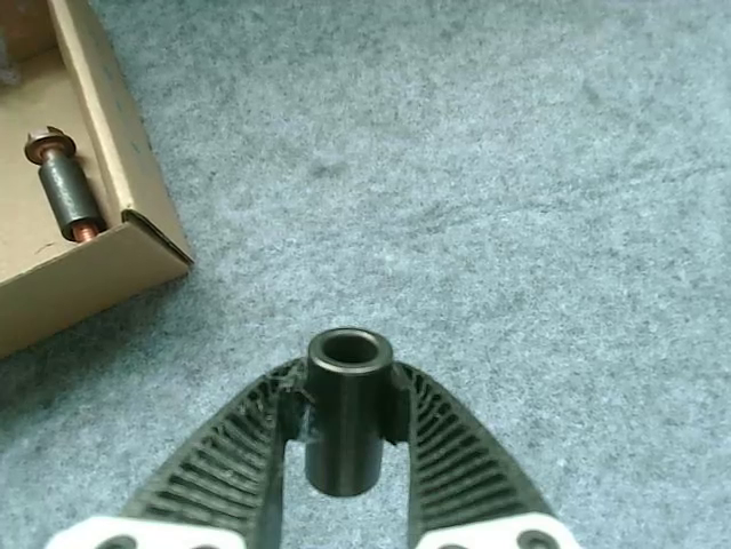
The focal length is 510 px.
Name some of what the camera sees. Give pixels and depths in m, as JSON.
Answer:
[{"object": "black sleeve", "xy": [346, 412], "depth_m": 0.112}]

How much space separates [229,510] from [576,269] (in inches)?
6.76

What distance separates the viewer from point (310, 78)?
0.25 meters

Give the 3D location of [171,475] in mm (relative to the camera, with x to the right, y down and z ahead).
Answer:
(-34, 33, 85)

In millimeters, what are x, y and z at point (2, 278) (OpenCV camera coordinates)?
(-164, 2, 225)

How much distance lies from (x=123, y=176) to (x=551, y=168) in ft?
0.56

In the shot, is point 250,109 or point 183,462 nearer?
point 183,462

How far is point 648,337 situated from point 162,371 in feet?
0.63

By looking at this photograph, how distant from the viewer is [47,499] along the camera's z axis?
197 mm

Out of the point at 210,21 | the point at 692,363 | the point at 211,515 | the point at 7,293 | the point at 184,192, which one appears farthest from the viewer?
the point at 210,21

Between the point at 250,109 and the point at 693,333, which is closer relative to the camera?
the point at 693,333

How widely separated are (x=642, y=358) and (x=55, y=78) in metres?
0.30

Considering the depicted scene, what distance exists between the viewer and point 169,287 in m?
0.22

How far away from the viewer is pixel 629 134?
229 mm

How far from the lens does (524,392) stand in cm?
19.7

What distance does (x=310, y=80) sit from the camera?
249 millimetres

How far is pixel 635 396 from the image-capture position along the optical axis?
0.638ft

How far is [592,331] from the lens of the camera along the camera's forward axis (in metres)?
0.20
